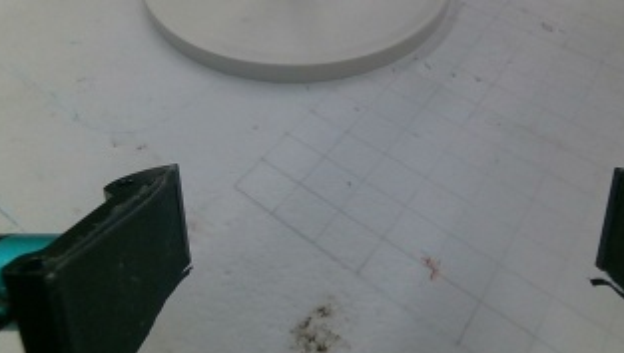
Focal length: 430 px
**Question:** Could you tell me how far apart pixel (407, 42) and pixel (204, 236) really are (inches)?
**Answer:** 6.2 in

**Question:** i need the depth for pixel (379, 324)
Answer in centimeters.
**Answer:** 17.1 cm

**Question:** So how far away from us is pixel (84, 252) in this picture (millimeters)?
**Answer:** 67 mm

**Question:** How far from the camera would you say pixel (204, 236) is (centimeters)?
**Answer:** 19.6 cm

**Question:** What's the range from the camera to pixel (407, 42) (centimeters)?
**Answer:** 25.1 cm

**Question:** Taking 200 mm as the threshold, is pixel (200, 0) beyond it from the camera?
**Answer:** yes

